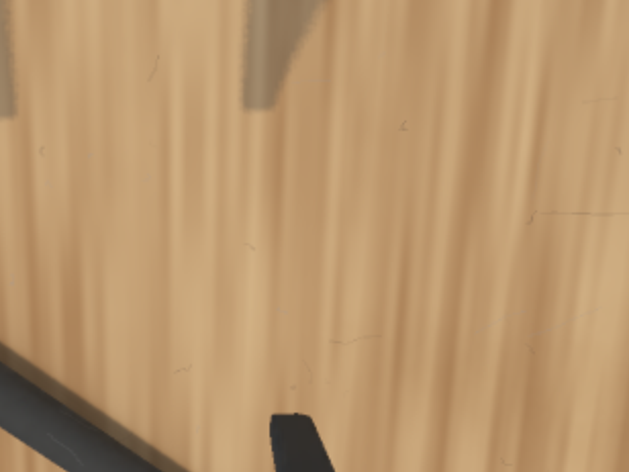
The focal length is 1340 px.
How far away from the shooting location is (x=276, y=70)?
0.22 meters

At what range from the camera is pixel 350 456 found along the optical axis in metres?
0.25

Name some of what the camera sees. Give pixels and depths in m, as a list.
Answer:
- pen (62, 436): 0.231 m

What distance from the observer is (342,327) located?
0.24 m

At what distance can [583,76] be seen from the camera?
0.23 metres
